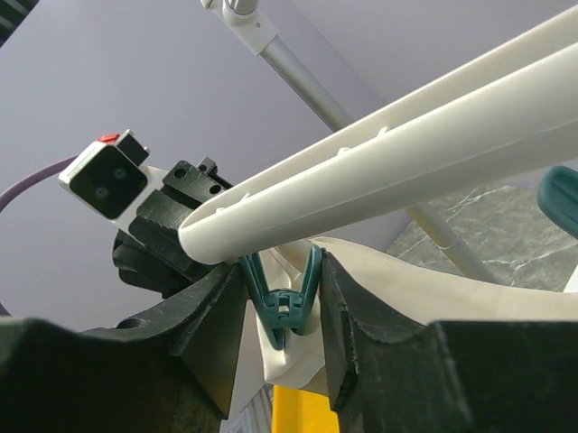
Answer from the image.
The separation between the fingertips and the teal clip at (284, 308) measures 2 cm.
